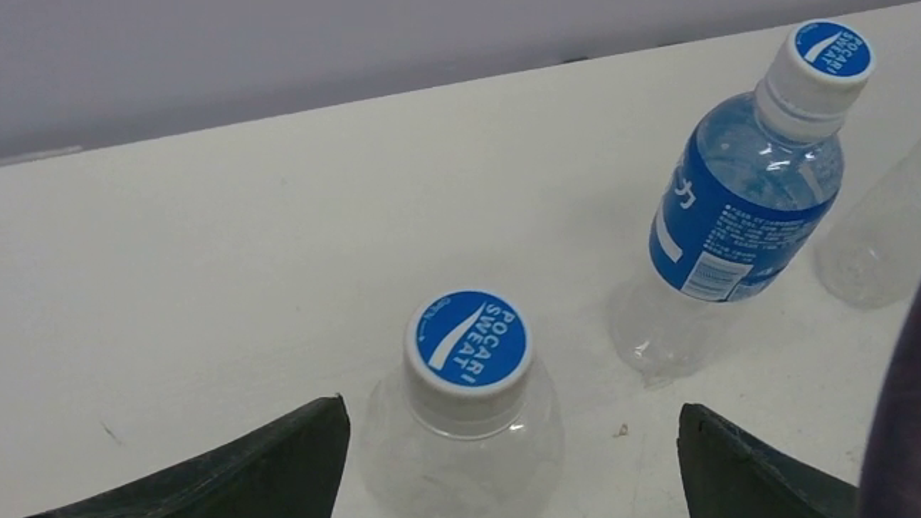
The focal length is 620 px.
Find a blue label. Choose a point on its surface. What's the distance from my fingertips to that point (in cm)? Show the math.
Where the fingertips would meet: pixel (510, 412), depth ≈ 14.9 cm
Blue label: pixel (725, 242), depth ≈ 24.5 cm
Forward = object depth - fingertip depth = 24.5 - 14.9 = 9.6 cm
Right of the fingertips ≈ 8.2 cm
Down from the fingertips ≈ -5.7 cm
Straight-line distance = √(forward² + right² + down²) = √(9.6² + 8.2² + (-5.7)²) = 13.9 cm
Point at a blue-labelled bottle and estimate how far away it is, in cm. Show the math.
Pixel: (755, 181)
Edge pixels: (682, 155), (803, 243)
Size in pixels = √((803 - 682)² + (243 - 155)²) = 150 px
True size ≈ 5.9 cm
Distance from the camera = focal length · true size / size in pixels = 620 · 5.9 / 150 = 24.4 cm
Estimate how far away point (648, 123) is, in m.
0.459
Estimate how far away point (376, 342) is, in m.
0.356
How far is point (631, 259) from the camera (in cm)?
40.6
